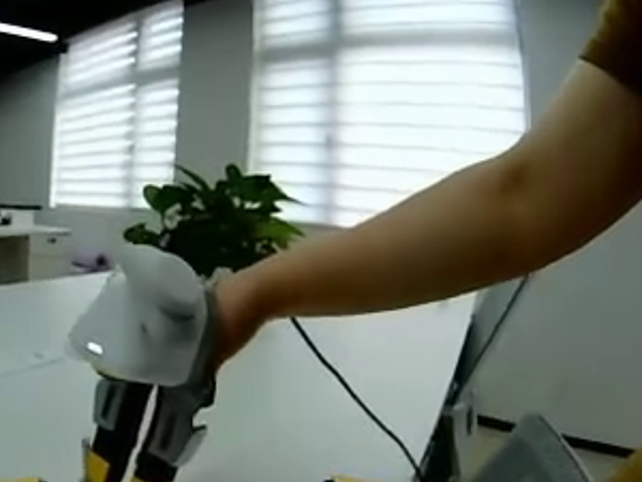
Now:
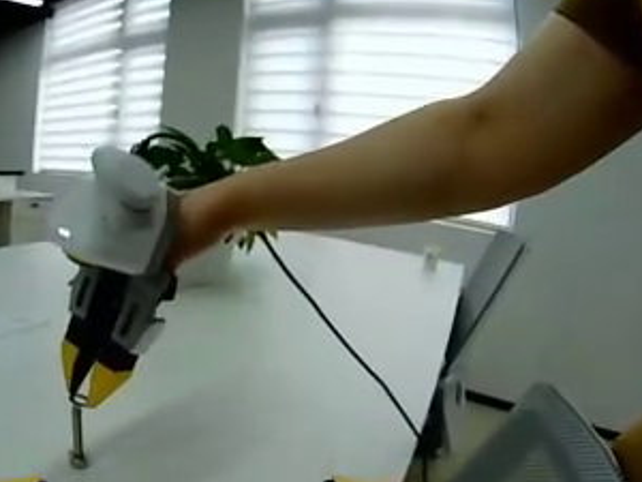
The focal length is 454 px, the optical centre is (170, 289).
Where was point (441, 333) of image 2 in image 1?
[451, 360]
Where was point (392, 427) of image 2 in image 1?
[393, 460]
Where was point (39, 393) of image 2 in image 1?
[54, 429]
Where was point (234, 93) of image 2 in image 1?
[246, 126]
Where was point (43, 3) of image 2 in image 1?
[57, 38]
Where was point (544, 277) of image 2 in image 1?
[556, 299]
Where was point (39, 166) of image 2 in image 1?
[56, 200]
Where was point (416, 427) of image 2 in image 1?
[415, 461]
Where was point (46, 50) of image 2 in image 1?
[60, 85]
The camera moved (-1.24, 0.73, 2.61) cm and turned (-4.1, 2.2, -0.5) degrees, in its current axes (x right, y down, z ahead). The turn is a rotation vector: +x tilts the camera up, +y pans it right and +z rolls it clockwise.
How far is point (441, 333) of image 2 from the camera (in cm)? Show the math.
Same point in image 1: (451, 360)
Lens distortion: too large to triangulate
Depth by eye: about 84.8 cm
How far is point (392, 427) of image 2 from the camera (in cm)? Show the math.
Same point in image 1: (393, 460)
Lens distortion: too large to triangulate
Depth by eye: about 48.2 cm
